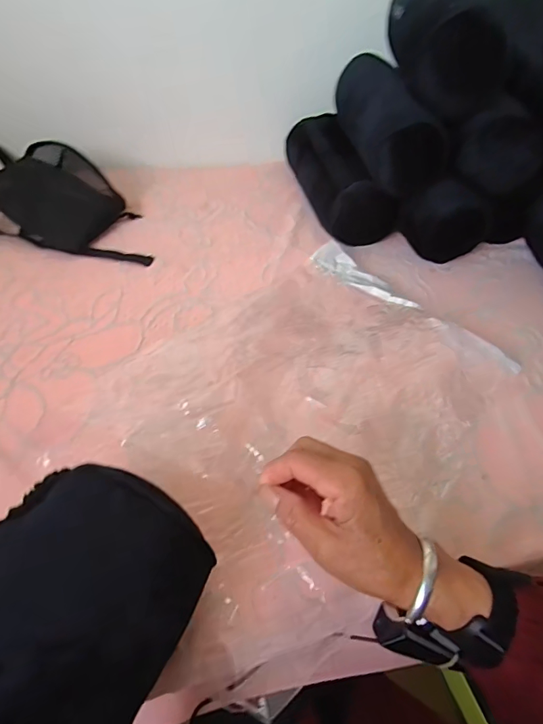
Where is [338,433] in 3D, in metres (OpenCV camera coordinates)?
(0.061, 0.065, 0.389)

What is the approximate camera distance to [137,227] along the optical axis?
2.226 ft

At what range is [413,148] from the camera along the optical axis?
0.569 meters

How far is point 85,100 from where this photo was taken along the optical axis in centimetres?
92.6

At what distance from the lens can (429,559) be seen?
26.9 centimetres

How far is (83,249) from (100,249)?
2.3cm

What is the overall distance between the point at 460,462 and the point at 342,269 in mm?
306

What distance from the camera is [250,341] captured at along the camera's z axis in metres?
0.441

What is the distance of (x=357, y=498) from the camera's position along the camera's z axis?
265 mm

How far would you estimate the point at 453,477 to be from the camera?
401 millimetres

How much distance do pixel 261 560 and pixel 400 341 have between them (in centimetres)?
27.3

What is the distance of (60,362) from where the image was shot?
0.485m

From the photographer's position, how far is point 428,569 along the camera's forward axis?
26.5 centimetres

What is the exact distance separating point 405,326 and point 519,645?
0.324m

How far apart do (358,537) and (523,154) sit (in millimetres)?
585

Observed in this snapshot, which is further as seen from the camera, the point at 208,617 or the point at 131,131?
the point at 131,131

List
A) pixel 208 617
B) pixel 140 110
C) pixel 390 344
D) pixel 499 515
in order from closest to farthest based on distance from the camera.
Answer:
pixel 208 617 → pixel 499 515 → pixel 390 344 → pixel 140 110

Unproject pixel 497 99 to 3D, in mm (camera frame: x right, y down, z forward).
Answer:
(286, -332, 537)

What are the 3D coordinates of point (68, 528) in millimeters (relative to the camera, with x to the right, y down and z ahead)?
(-119, 98, 250)

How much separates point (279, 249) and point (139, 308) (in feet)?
0.783

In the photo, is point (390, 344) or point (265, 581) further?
point (390, 344)

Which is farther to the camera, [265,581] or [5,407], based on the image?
[5,407]

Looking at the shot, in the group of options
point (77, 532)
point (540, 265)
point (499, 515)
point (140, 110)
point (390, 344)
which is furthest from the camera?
point (140, 110)
